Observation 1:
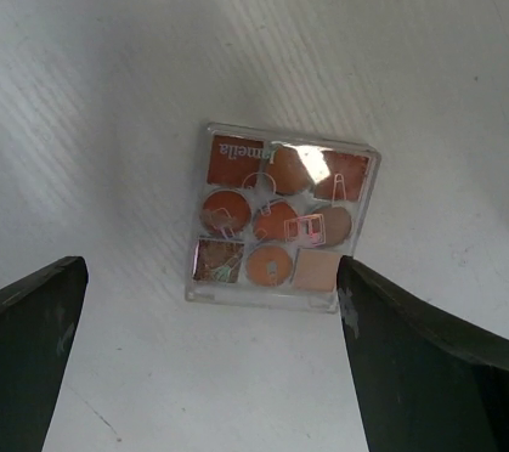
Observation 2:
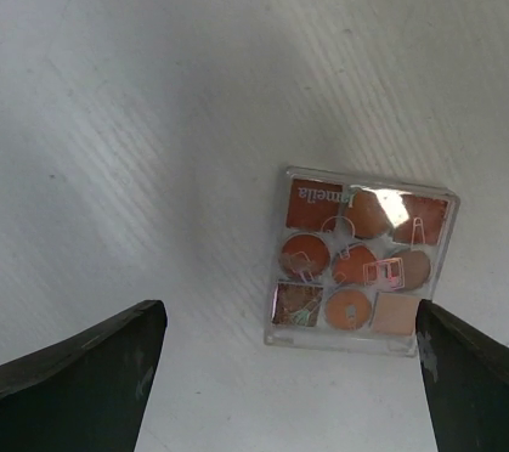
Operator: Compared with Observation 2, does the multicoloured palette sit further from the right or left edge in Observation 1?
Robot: right
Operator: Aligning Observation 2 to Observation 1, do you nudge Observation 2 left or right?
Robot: left
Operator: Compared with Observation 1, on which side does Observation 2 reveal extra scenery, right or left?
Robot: left
